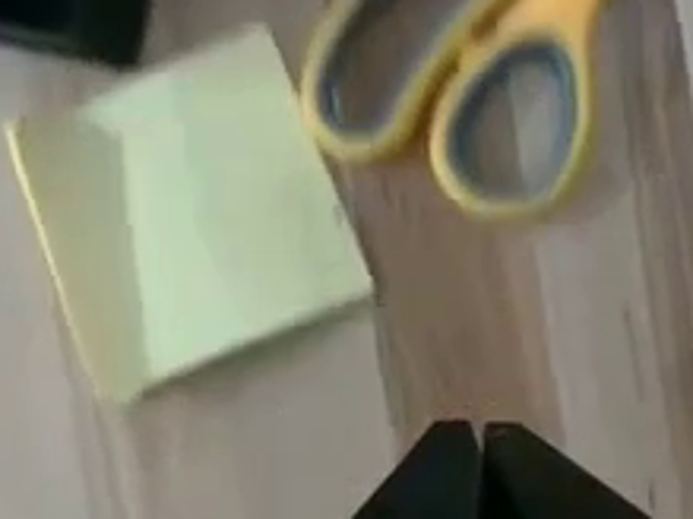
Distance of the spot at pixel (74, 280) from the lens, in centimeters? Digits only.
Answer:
27
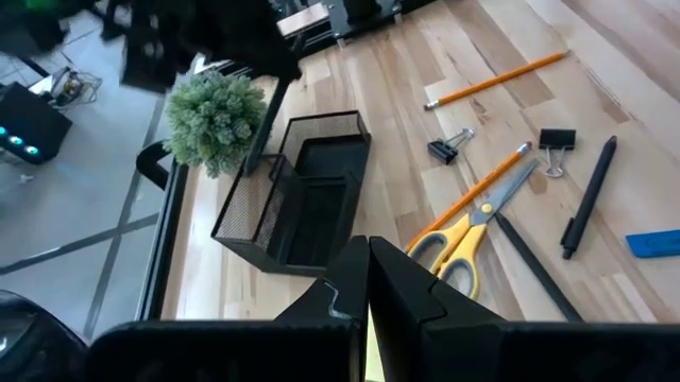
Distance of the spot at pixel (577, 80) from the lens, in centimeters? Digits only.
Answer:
40
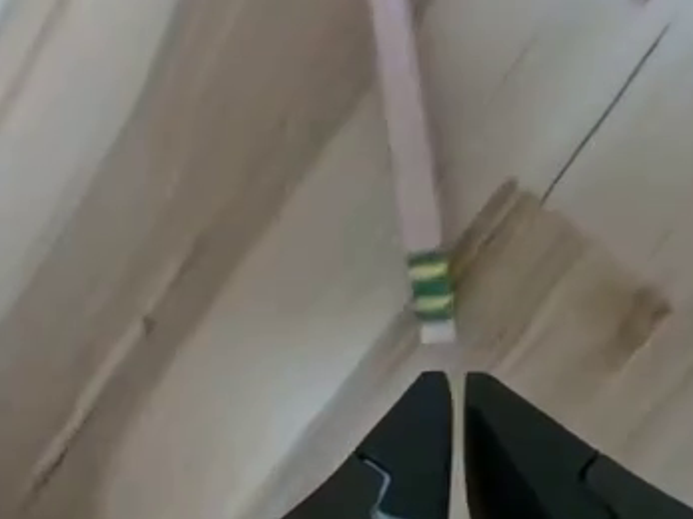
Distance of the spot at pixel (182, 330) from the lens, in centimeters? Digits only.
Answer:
14
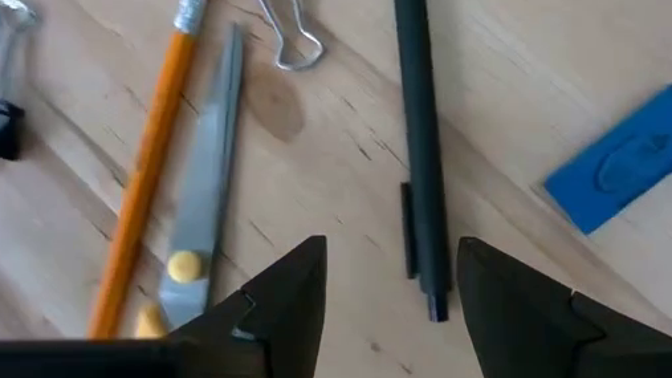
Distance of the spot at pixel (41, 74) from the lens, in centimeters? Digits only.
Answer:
15
